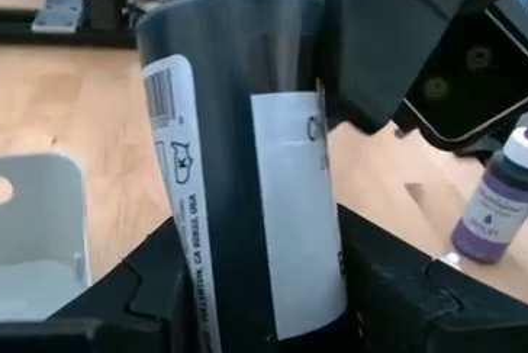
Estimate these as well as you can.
From the end effector fingertips to the bottle at pixel (517,177) it is 10.0 inches.
